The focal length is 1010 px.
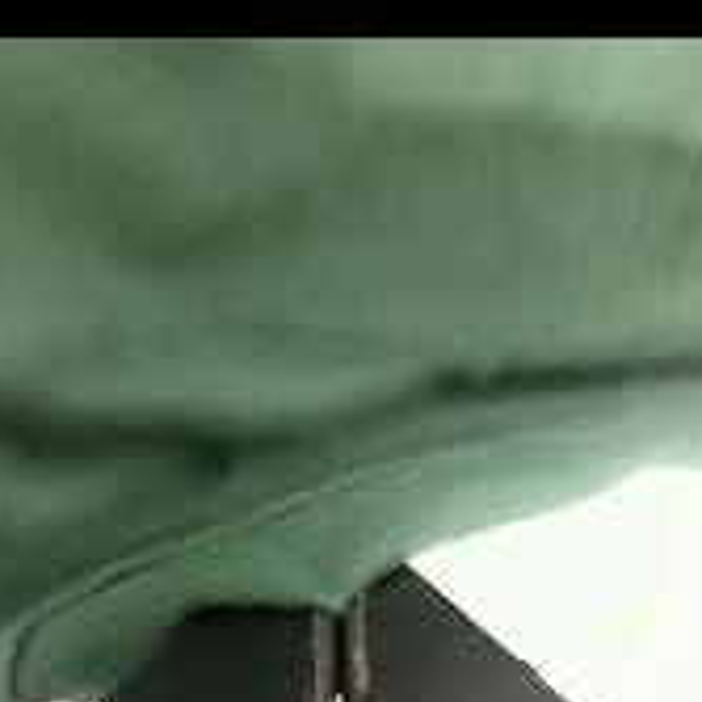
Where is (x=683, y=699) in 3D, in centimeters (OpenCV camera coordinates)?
(19.6, 20.6, 58.4)

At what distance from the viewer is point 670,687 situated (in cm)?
56.4

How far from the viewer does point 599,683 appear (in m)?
0.504

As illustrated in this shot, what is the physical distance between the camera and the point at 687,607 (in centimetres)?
53.6

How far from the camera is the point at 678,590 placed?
1.712ft

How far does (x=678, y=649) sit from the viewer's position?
55.1 centimetres

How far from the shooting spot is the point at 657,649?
534 mm

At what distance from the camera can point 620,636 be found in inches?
19.66

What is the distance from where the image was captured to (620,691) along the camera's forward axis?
52.5 centimetres

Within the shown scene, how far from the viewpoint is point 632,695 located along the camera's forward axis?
1.761 feet

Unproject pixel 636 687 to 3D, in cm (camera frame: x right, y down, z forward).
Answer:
(15.4, 18.2, 53.5)
